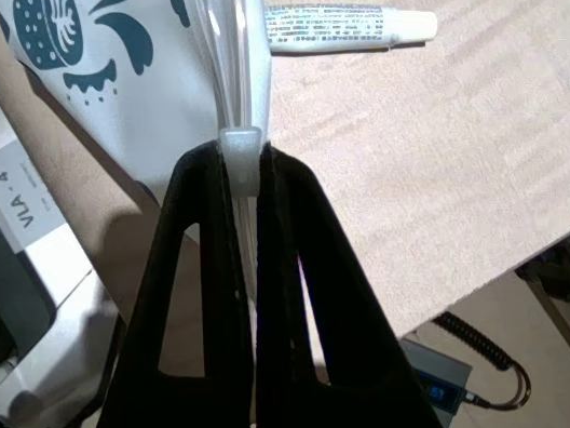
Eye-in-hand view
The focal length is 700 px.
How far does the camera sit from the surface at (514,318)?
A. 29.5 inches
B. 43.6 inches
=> B.
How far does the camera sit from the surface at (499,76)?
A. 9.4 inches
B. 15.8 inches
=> A.
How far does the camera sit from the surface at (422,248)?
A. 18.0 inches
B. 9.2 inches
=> B.
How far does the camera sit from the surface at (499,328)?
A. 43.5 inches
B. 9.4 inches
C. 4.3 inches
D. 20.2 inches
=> A.
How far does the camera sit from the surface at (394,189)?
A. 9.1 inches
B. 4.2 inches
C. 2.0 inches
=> A.
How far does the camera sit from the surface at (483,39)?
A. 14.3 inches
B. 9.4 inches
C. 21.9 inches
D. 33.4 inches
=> B.
